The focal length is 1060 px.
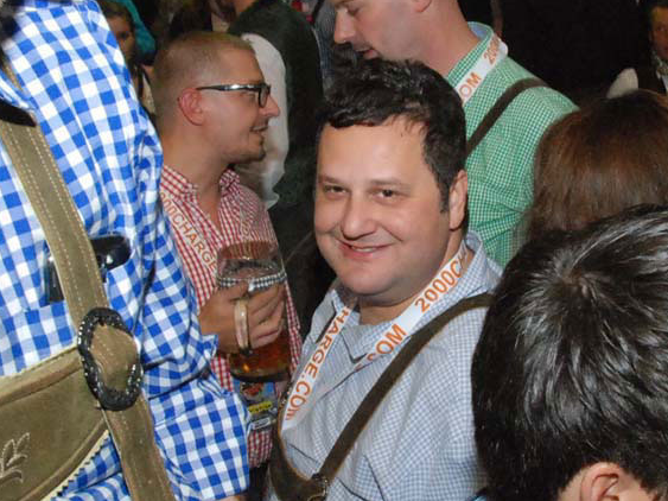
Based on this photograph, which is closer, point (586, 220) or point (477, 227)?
point (586, 220)

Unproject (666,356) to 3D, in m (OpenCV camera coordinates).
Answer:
(0.41, 0.13, 1.27)

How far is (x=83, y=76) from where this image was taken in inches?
56.8

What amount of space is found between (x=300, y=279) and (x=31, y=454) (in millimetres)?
2589

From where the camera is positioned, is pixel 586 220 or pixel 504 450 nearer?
pixel 504 450

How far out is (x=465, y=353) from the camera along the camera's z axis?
6.82 feet

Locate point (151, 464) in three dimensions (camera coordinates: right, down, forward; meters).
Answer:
(-0.24, 0.28, 1.39)

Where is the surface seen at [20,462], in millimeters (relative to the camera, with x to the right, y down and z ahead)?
(-356, 242, 1233)

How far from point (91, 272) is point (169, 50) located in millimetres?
2646

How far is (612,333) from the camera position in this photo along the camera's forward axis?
4.23 feet

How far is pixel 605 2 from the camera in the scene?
5.82 m

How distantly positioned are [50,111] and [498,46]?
254 centimetres

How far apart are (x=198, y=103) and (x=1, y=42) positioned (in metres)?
2.13

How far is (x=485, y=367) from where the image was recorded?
1.42 m

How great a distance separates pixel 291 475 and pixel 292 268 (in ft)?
5.48

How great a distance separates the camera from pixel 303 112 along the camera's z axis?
16.3 ft

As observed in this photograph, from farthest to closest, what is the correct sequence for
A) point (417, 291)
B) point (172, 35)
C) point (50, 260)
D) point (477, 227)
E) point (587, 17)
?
point (172, 35), point (587, 17), point (477, 227), point (417, 291), point (50, 260)

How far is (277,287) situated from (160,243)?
115cm

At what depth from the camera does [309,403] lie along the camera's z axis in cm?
237

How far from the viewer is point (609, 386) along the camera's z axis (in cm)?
128

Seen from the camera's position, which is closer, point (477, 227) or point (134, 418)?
point (134, 418)

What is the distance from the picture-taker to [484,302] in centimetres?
219

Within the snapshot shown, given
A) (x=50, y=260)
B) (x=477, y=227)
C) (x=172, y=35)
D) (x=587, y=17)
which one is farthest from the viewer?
(x=172, y=35)
